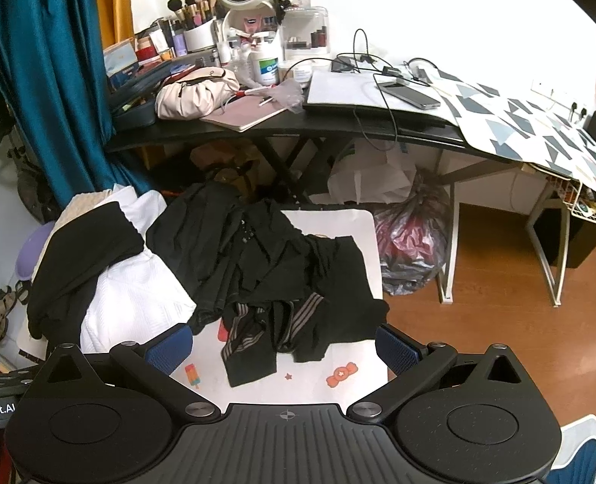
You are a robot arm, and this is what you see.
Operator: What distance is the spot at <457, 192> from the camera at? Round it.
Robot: about 106cm
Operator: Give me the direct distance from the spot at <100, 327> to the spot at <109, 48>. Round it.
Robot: about 85cm
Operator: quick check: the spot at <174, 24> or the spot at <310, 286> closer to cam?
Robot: the spot at <310, 286>
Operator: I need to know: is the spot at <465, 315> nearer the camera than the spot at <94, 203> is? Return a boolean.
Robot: false
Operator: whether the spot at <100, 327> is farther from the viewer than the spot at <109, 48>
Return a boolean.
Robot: false
